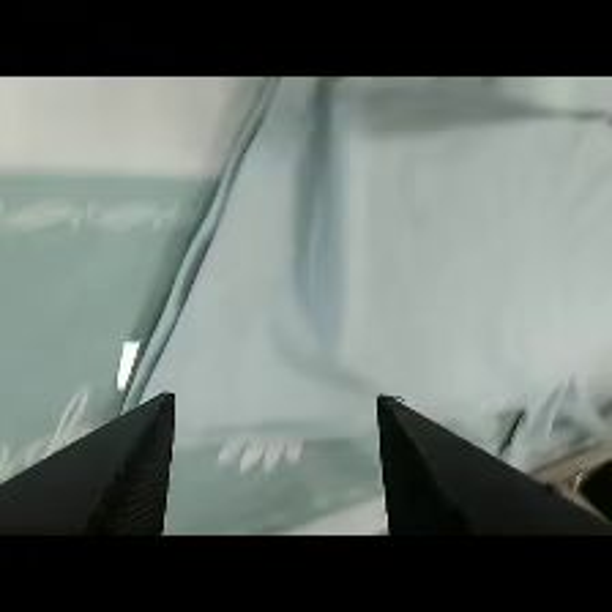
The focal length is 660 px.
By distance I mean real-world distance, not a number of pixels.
### How far is point (545, 326) away from point (605, 293)?
0.086 m or so.

### Point (504, 329) or point (441, 285), which one's closer?
Point (441, 285), I think.

### Roughly how much farther back than point (140, 372) is point (545, 326)?
Estimated 0.231 m.

### Which is the closer of the two, point (116, 340) or point (605, 293)?
Point (116, 340) is nearer the lens.

### Estimate the distance between the camera and point (474, 413).
Close to 0.544 m.

### How distant is point (140, 372) from point (474, 413)?
The distance is about 0.328 m.

